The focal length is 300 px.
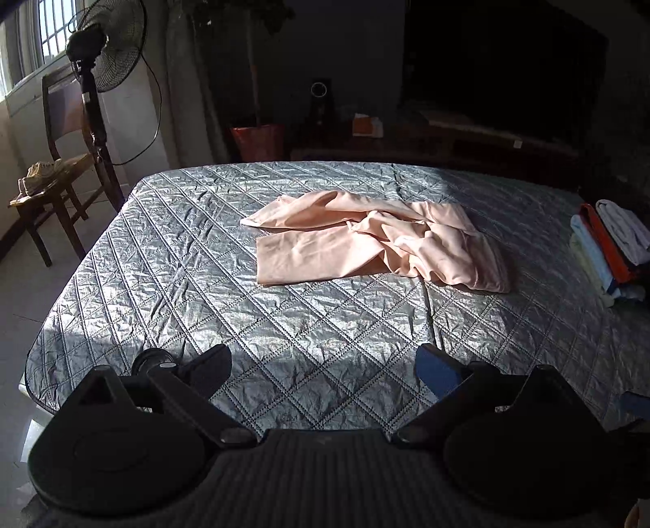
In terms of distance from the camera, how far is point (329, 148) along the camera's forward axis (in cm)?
109.8

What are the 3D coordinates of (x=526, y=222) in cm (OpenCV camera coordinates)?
(43.6, -11.6, 53.9)

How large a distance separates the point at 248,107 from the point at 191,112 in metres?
0.25

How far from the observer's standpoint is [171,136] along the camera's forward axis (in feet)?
3.53

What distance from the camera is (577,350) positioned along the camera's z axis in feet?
1.06

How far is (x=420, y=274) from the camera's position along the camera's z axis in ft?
1.42

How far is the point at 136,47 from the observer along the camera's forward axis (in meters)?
0.66

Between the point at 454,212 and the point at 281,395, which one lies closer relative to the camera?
the point at 281,395

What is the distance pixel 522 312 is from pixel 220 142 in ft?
4.11

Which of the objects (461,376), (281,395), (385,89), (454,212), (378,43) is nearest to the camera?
(461,376)

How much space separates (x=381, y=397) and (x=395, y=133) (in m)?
1.16

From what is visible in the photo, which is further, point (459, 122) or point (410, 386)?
point (459, 122)

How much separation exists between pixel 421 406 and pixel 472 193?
50.6 centimetres

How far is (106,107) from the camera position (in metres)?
0.89

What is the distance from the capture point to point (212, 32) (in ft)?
2.72

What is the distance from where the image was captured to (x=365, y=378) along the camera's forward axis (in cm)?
32.7

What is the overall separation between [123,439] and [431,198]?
0.64 meters

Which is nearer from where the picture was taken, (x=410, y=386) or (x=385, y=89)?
(x=410, y=386)

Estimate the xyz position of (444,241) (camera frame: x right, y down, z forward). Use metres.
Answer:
(0.184, -0.053, 0.434)

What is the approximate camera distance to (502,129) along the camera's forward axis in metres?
1.00

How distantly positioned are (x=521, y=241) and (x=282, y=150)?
3.101ft

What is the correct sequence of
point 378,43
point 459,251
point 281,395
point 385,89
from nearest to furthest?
point 281,395 < point 459,251 < point 378,43 < point 385,89

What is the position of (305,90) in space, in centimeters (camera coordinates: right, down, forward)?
(-7.5, -77.1, 108.9)
